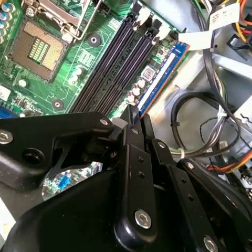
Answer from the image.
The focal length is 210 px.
**Of the ram at (164, 70) and the spot at (126, 40), which has the smaller depth?**
The ram at (164, 70).

**More than 0.03 meters between the camera and the spot at (183, 222)? (yes/no)**
Yes.

**Kindly provide the distance between the spot at (57, 205) and the ram at (164, 70). Report lengths in meters. Roughly is fine.**
0.12 meters.

**What's the camera depth reading for the spot at (33, 118), in meters? Roughly is fine.**
0.08 meters.

**Judge whether the spot at (64, 178) lies more than 0.54 meters away from the camera. (yes/no)**
No.

**Which is closer to where the photo was taken from, the spot at (88, 29) or the spot at (57, 205)?**
The spot at (57, 205).

**Please report the distance between the lens and the spot at (88, 20). Report lengths in meters. Roughly is fine.**
0.18 meters.

